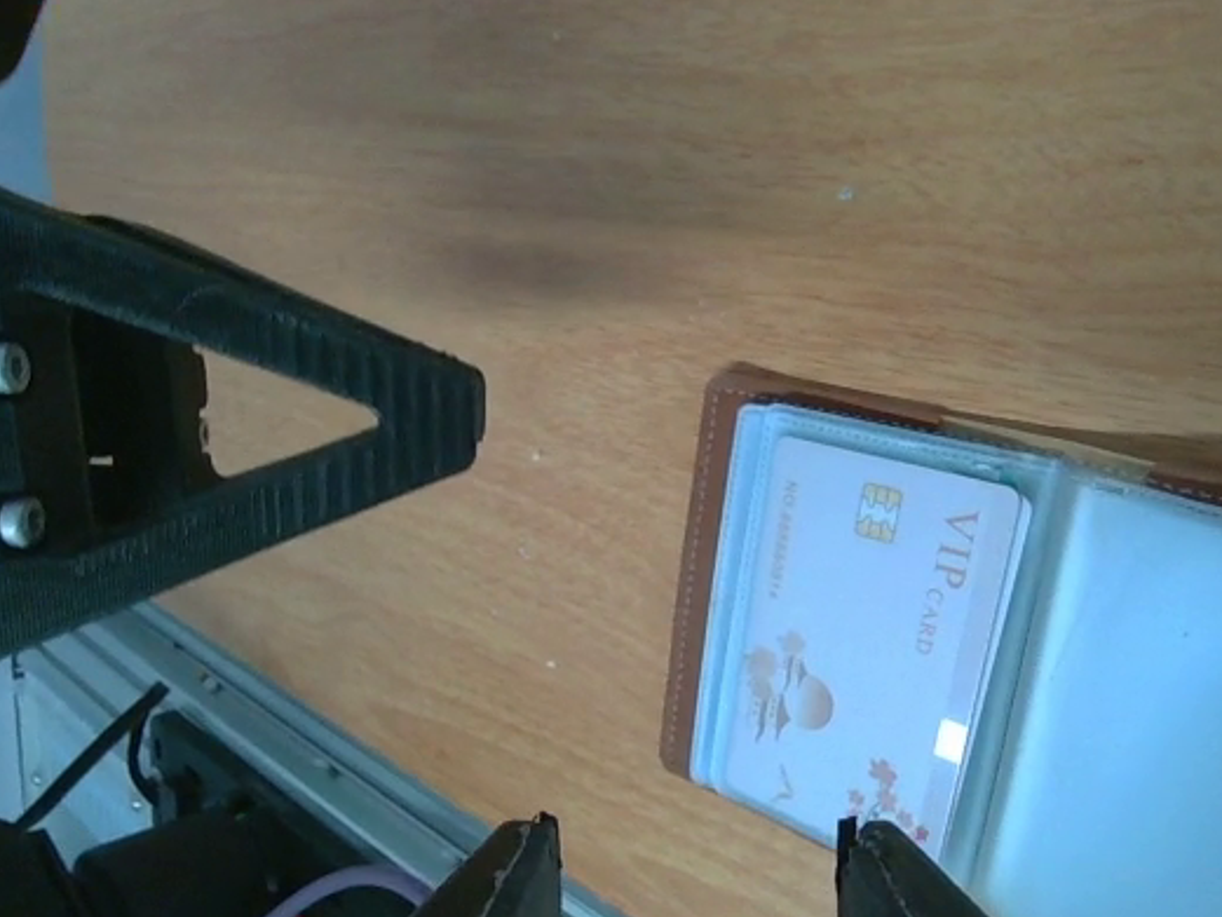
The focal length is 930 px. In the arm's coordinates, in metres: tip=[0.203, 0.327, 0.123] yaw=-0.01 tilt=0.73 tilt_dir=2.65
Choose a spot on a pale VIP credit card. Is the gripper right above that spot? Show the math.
Pale VIP credit card: at (883, 573)
Spot straight below the gripper: (1035, 665)
Gap right in the picture ≈ -0.032 m
Gap up in the picture ≈ 0.015 m
Picture right, in the arm's axes = (cos(yaw), sin(yaw)) = (cos(-0.01), sin(-0.01)) = (1.000, -0.010)
Picture up, in the arm's axes = (-sin(yaw), cos(yaw)) = (0.010, 1.000)
Move = gap right · picture right + gap up · picture up = -0.032 · (1.000, -0.010) + 0.015 · (0.010, 1.000) = (-0.032, 0.015) m
Goal = tip + move = (0.203, 0.327) + (-0.032, 0.015) = (0.171, 0.342) m
Length of the move = √((-0.032)² + 0.015²) = 0.035 m
Lined up (within 0.02 m)? 0.035 ≥ 0.02, so no
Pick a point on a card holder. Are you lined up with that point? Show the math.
Card holder: at (998, 817)
Spot straight below the gripper: (1035, 665)
Gap right in the picture ≈ -0.007 m
Gap up in the picture ≈ -0.033 m
Picture right, in the arm's axes = (cos(yaw), sin(yaw)) = (cos(-0.01), sin(-0.01)) = (1.000, -0.010)
Picture up, in the arm's axes = (-sin(yaw), cos(yaw)) = (0.010, 1.000)
Move = gap right · picture right + gap up · picture up = -0.007 · (1.000, -0.010) + (-0.033) · (0.010, 1.000) = (-0.007, -0.033) m
Goal = tip + move = (0.203, 0.327) + (-0.007, -0.033) = (0.196, 0.294) m
Length of the move = √((-0.007)² + (-0.033)²) = 0.034 m
Lined up (within 0.02 m)? 0.034 ≥ 0.02, so no
